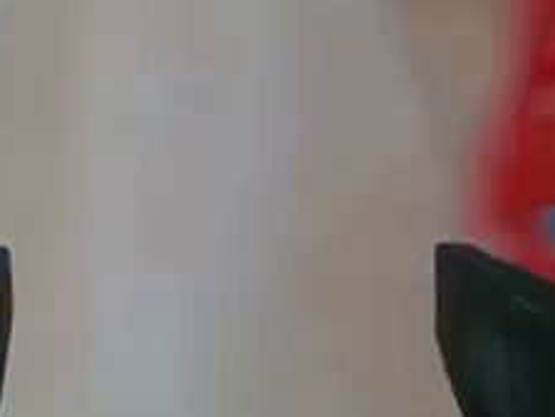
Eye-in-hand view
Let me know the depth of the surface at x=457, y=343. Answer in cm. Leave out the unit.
10.6

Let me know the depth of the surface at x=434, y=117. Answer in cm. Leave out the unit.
29.8

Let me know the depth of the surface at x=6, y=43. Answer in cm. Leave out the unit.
33.4

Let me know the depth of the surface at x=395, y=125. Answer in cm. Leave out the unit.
29.6

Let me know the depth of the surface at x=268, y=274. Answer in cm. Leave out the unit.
25.5

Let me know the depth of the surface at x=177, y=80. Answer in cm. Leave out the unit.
31.5

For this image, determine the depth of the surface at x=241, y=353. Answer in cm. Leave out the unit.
23.7

